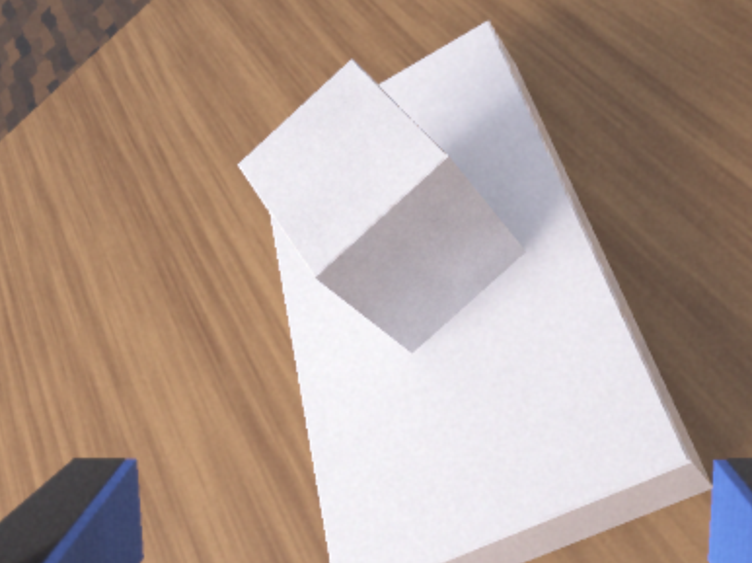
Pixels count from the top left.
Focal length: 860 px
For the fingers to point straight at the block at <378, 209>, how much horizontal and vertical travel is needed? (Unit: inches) left 0.4 inches; up 0.9 inches
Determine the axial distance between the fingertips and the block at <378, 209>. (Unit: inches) 4.4 inches
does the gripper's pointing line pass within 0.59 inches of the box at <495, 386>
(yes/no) no
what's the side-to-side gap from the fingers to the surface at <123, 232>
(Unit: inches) left 5.4 inches
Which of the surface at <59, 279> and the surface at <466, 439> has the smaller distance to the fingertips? the surface at <466, 439>
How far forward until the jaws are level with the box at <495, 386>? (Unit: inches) 4.9 inches
